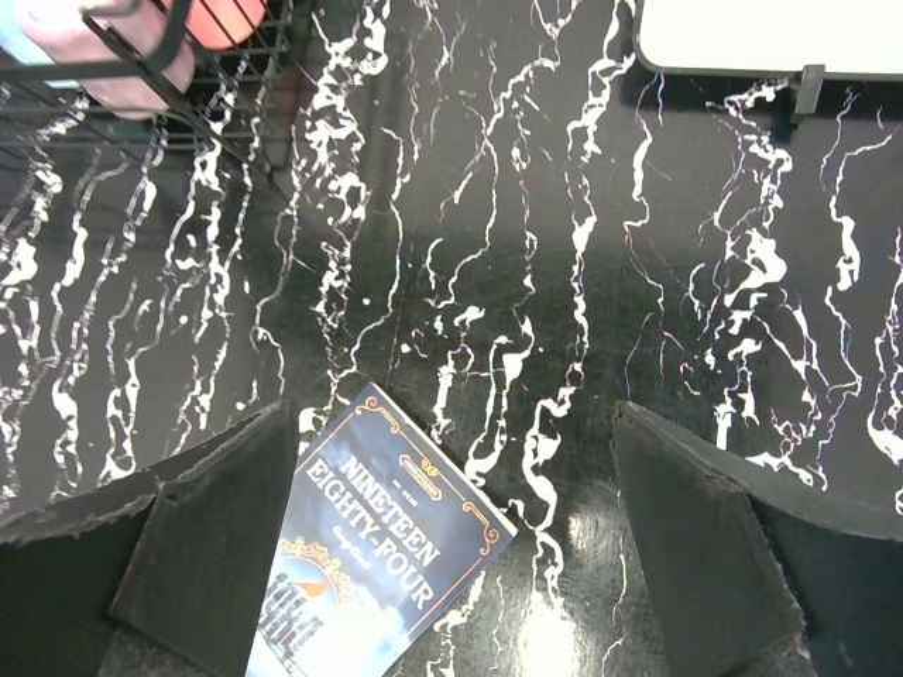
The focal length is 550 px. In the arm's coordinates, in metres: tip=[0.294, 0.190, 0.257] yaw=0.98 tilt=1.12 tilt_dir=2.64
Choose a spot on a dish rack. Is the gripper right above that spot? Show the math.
Dish rack: pixel (230, 106)
Going straight down, the gripper lands at: (522, 455)
Gap right in the image ≈ -0.240 m
Gap up in the image ≈ 0.302 m
Image right, in the arm's axes = (cos(yaw), sin(yaw)) = (cos(0.98), sin(0.98)) = (0.557, 0.830)
Image up, in the arm's axes = (-sin(yaw), cos(yaw)) = (-0.830, 0.557)
Move = gap right * image right + gap up * image up = -0.240 * (0.557, 0.830) + 0.302 * (-0.830, 0.557) = (-0.384, -0.031) m
New position = tip + move = (0.294, 0.190) + (-0.384, -0.031) = (-0.090, 0.159) m
Distance to move = sqrt((-0.384)^2 + (-0.031)^2) = 0.385 m
Lined up (within 0.02 m)? 0.385 >= 0.02, so no
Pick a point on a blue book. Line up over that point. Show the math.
Blue book: pixel (390, 532)
Going straight down, the gripper lands at: (522, 455)
Gap right in the image ≈ -0.088 m
Gap up in the image ≈ -0.050 m
Image right, in the arm's axes = (cos(yaw), sin(yaw)) = (cos(0.98), sin(0.98)) = (0.557, 0.830)
Image up, in the arm's axes = (-sin(yaw), cos(yaw)) = (-0.830, 0.557)
Move = gap right * image right + gap up * image up = -0.088 * (0.557, 0.830) + (-0.050) * (-0.830, 0.557) = (-0.008, -0.101) m
New position = tip + move = (0.294, 0.190) + (-0.008, -0.101) = (0.286, 0.089) m
Distance to move = sqrt((-0.008)^2 + (-0.101)^2) = 0.101 m
Lined up before the move (within 0.02 m)? 0.101 >= 0.02, so no
